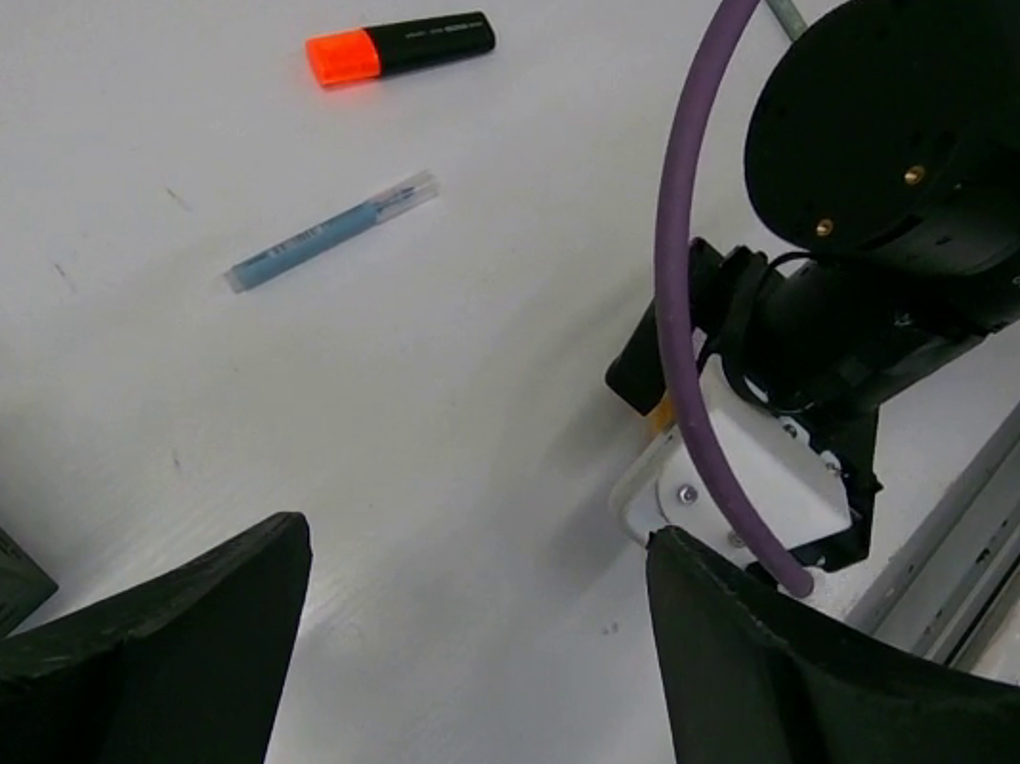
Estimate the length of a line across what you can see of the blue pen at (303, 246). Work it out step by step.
True size ≈ 11.8 cm
Edges: (229, 284), (434, 181)
Size in the image = √((434 - 229)² + (284 - 181)²) = 229 px
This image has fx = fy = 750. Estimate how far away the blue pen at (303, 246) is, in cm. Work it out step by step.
Distance = focal length × true size / size in the image = 750 × 11.8 / 229 = 38.6 cm
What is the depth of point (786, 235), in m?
0.181
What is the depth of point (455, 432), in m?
0.364
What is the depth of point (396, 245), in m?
0.384
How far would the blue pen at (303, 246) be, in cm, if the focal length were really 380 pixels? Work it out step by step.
Distance = focal length × true size / size in the image = 380 × 11.8 / 229 = 19.6 cm
